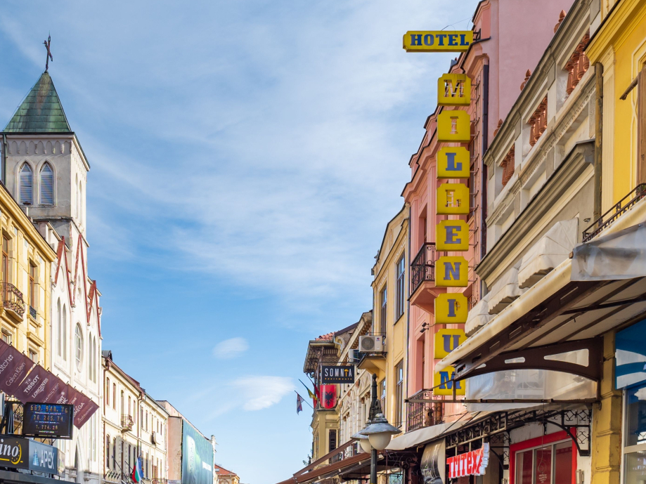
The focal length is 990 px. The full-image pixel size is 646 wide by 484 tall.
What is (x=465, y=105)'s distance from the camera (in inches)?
813

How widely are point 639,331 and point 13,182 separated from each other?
37.9 m

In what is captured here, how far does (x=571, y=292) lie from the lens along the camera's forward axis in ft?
26.5

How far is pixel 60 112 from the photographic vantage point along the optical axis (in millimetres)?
44925

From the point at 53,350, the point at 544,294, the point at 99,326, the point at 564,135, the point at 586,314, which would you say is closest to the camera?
the point at 544,294

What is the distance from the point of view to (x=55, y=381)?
26.9 meters

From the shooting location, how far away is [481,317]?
14799mm

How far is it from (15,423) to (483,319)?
1826 cm

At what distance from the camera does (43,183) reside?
145 ft

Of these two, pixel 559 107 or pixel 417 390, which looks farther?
pixel 417 390

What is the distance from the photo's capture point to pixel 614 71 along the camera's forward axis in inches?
466

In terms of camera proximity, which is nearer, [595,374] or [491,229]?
[595,374]

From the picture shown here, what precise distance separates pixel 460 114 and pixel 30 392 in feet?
45.3

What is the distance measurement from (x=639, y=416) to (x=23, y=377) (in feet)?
60.7

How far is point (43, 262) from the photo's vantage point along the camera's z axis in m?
37.6

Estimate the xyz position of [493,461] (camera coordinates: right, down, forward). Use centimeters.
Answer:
(308, 399, 1801)

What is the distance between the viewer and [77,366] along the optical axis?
43.6 metres

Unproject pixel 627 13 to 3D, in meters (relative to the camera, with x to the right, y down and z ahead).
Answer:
(3.39, -2.55, 11.36)

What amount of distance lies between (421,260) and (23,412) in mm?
11878

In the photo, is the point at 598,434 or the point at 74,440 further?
the point at 74,440

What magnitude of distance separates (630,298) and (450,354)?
7.88 feet

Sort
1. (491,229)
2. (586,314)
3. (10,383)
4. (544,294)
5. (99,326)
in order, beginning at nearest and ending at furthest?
(544,294), (586,314), (491,229), (10,383), (99,326)

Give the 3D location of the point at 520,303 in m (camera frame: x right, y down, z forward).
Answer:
(1.67, 0.53, 8.49)
